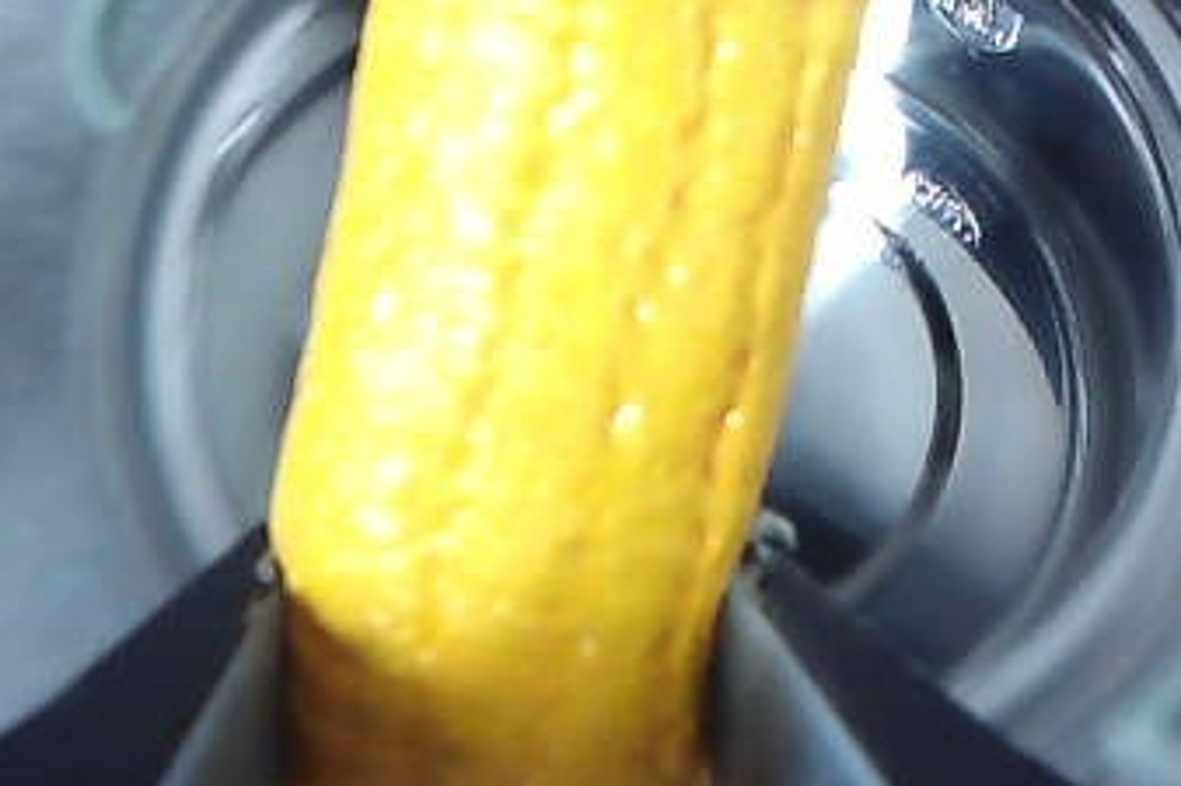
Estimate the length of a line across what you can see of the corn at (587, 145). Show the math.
Real span: about 3.5 cm
Edges: (352, 101), (826, 190)
Span in pixels = sqrt((826 - 352)^2 + (190 - 101)^2) = 482 px
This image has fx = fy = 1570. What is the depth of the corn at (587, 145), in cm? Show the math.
Depth = focal length * real span / span in pixels = 1570 * 3.5 / 482 = 11.4 cm
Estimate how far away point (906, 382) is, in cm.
40.1
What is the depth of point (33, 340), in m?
0.476
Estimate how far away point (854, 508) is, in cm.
39.5
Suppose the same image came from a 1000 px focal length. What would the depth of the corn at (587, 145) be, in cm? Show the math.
Depth = focal length * real span / span in pixels = 1000 * 3.5 / 482 = 7.3 cm
